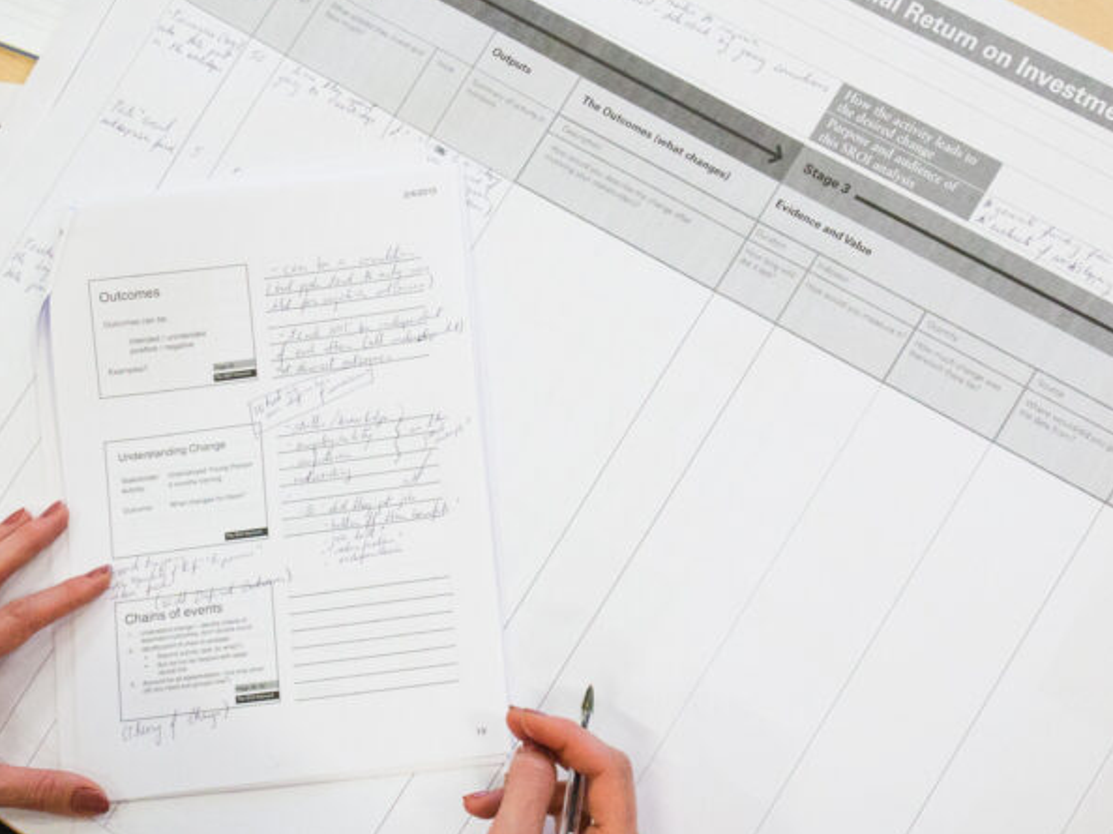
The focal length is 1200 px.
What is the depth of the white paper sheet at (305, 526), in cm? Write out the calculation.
Opposite edges: (281, 177), (281, 787)
Physical size ≈ 36.6 cm
Size in pixels = 787 - 177 = 610 px
Depth = focal length · physical size / size in pixels = 1200 · 36.6 / 610 = 72.0 cm
